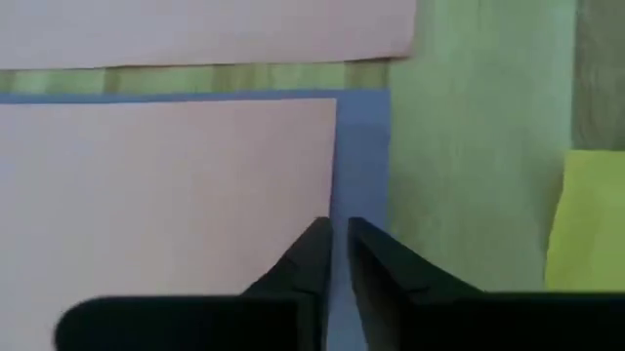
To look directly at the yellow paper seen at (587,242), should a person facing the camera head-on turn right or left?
left
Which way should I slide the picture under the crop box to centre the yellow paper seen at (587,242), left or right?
left
